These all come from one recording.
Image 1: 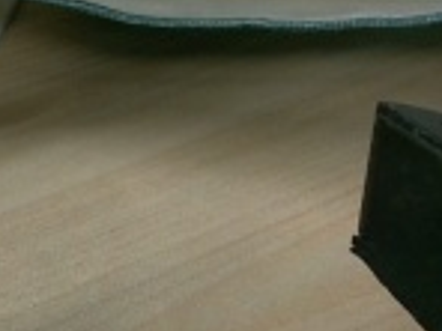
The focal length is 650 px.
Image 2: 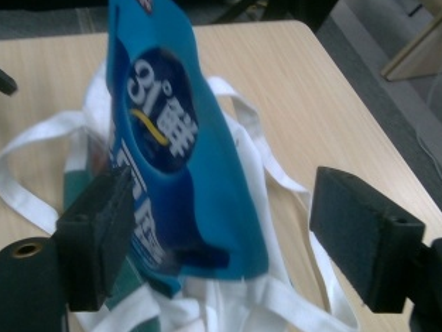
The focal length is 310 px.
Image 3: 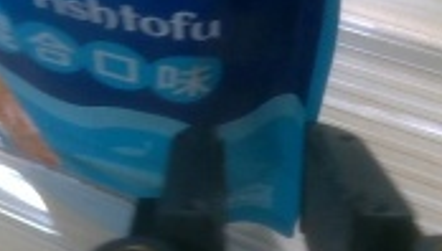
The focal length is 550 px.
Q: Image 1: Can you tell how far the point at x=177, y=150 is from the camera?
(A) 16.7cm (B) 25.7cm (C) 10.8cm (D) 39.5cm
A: A
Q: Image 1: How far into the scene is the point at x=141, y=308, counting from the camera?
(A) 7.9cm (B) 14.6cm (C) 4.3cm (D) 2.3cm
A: B
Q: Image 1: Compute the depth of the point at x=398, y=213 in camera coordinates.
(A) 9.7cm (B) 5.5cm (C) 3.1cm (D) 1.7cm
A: A
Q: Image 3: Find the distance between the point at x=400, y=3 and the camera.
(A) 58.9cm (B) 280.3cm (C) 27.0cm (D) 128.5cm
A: C
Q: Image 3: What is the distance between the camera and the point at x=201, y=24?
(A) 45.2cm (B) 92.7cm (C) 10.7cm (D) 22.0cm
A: C
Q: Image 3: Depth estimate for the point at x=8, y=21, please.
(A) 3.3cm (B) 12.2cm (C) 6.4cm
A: B
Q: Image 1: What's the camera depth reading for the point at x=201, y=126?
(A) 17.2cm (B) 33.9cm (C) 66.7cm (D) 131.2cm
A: A
